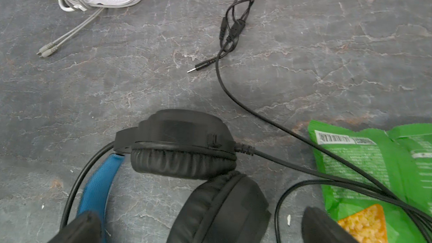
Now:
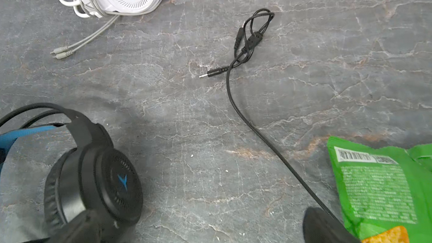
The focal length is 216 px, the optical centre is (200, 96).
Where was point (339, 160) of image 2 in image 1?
[319, 143]
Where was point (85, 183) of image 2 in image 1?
moved
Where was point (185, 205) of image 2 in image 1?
[170, 194]
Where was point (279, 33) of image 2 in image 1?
[263, 21]
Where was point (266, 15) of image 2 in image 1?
[247, 1]
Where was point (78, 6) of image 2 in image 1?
[62, 0]
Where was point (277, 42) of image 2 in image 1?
[260, 29]
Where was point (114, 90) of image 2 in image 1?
[99, 83]
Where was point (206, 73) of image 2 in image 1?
[193, 65]
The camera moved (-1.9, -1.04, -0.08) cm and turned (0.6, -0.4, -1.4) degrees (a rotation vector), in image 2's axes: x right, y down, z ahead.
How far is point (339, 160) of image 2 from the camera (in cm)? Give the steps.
In image 1: (319, 143)
Lens distortion: small
With the camera's turn undone = (319, 143) rotated by (-0.6, 0.4, 1.4) degrees = (320, 148)
Parallax in x = 320 - 339 = -19 px
Pixels from centre = 320 - 200 = 120 px
Depth = (focal length * move right - pixels from centre * move ahead) / parallax = (216 * (-1.9) - 120 * (-0.08)) / (-19) = (-410.4 - (-9.6)) / (-19) = -400.8 / (-19) = 21.1 cm
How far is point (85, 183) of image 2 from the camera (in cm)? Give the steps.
In image 1: it moved, so can't triangulate
Depth ~ 18.1 cm
